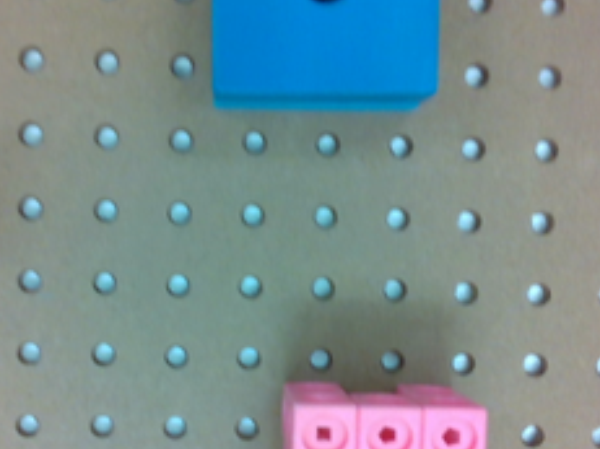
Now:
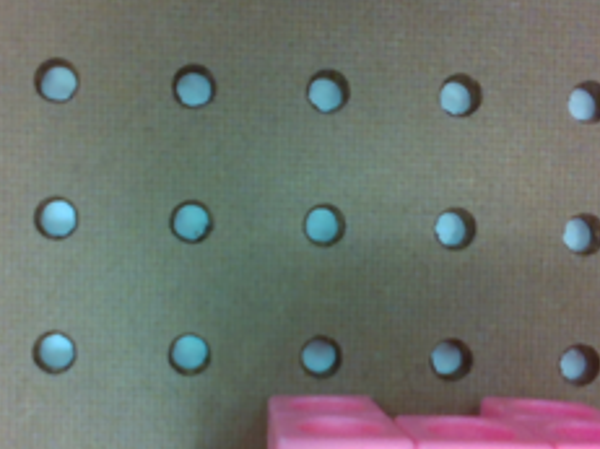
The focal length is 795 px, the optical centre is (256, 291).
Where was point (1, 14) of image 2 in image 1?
[150, 177]
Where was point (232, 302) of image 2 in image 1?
[272, 330]
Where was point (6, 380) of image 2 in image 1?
[151, 372]
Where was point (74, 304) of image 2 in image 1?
[187, 332]
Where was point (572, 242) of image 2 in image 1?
[460, 297]
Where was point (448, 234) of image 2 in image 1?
[392, 292]
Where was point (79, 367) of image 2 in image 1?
[189, 365]
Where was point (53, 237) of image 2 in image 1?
[176, 295]
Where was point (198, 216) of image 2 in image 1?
[254, 283]
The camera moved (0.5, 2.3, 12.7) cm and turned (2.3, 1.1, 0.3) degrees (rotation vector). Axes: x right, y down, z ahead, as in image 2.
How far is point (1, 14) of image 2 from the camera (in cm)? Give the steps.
Same point in image 1: (150, 177)
Lens distortion: small
With the camera's turn undone = (150, 177) rotated by (-2.3, -1.1, -0.3) degrees = (134, 210)
Shift in y = 210 − 14 = 196 px
Pixels from centre = 210 − 291 = -81 px
Depth = (focal length × move down − pixels from centre × move ahead) / shift = (795 × 2.3 − (-81) × 12.7) / 196 = (1828.5 − (-1028.7)) / 196 = 2857.2 / 196 = 14.6 cm
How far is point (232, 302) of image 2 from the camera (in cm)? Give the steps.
Same point in image 1: (272, 330)
Lens distortion: small
With the camera's turn undone = (272, 330) rotated by (-2.3, -1.1, -0.3) degrees = (257, 362)
Shift in y = 362 − 302 = 60 px
Pixels from centre = 362 − 291 = 71 px
Depth = (focal length × move down − pixels from centre × move ahead) / shift = (795 × 2.3 − 71 × 12.7) / 60 = (1828.5 − 901.7) / 60 = 926.8 / 60 = 15.4 cm
